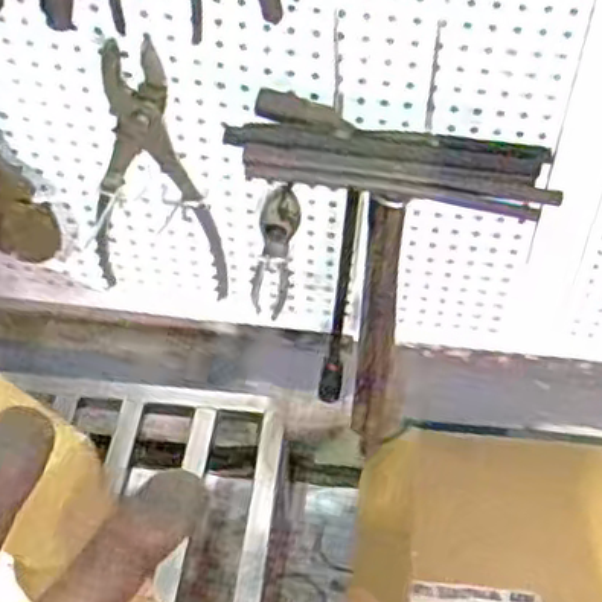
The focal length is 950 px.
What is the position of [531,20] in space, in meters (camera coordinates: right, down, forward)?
(0.146, -0.177, 0.598)

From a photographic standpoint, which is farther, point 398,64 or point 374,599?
point 374,599

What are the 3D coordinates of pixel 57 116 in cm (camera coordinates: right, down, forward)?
(-17.3, -13.2, 70.6)

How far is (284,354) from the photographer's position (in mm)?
958

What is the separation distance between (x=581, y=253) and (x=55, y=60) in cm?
41.5

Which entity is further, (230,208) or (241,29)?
(230,208)

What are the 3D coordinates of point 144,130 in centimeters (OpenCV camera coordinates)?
(-11.1, -12.1, 69.7)

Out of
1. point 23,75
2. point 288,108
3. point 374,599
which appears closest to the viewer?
point 288,108

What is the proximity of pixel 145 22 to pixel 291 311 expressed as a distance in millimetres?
289

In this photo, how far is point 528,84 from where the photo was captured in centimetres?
63.7

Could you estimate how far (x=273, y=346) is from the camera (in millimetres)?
952

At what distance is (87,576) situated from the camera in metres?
0.25

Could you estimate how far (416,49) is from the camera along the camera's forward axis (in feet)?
2.04

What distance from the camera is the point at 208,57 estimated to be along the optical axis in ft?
2.14

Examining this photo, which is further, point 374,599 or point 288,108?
point 374,599

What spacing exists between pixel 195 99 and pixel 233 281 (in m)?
0.18

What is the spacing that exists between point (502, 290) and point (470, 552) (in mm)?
276

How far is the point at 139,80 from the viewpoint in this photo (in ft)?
2.19

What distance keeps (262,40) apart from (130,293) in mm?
292

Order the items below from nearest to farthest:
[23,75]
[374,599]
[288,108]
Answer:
1. [288,108]
2. [23,75]
3. [374,599]

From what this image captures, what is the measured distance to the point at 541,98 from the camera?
25.33 inches

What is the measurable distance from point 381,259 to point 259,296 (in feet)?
0.52

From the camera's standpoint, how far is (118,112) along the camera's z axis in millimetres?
686
